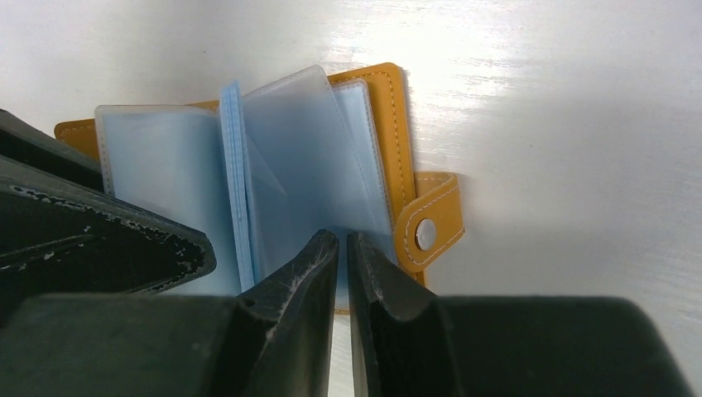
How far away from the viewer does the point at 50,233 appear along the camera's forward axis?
0.101m

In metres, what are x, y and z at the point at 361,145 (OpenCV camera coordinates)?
(0.005, -0.020, 0.141)

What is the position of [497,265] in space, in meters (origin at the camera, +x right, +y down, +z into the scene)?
(0.058, 0.027, 0.139)

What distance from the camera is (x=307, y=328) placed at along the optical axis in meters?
0.081

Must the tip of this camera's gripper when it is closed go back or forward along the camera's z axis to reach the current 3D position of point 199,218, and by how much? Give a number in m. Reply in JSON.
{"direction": "back", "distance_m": 0.021}

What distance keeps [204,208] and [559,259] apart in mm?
132

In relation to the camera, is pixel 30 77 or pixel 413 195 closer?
pixel 413 195

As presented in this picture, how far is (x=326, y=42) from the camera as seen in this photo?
0.147 metres

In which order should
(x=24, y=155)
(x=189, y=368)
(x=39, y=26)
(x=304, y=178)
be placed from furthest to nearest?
(x=39, y=26), (x=304, y=178), (x=24, y=155), (x=189, y=368)

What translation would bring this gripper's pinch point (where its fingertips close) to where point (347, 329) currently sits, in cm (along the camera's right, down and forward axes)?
(0.2, 4.4, 1.8)

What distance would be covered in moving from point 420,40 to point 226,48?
90 mm

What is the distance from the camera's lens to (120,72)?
0.192 meters

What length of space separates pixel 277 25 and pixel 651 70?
137 mm

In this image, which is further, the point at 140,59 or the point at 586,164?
the point at 140,59

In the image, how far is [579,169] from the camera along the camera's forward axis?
0.402ft

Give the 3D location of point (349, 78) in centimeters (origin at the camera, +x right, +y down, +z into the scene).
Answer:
(0.1, -4.7, 14.3)

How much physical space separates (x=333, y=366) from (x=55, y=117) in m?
0.224

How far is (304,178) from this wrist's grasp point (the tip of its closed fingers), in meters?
0.031

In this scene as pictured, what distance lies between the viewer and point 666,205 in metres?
0.115

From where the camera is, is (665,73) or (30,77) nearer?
(665,73)

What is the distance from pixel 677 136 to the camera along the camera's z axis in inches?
4.36

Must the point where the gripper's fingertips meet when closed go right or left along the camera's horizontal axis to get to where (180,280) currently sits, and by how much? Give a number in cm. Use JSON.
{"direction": "left", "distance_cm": 5.5}

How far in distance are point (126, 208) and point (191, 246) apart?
0.92 inches

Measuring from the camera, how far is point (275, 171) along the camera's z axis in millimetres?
152

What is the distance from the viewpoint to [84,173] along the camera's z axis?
0.122 m

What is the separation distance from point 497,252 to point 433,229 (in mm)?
36

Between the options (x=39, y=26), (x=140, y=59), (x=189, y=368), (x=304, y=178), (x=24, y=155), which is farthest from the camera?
(x=39, y=26)
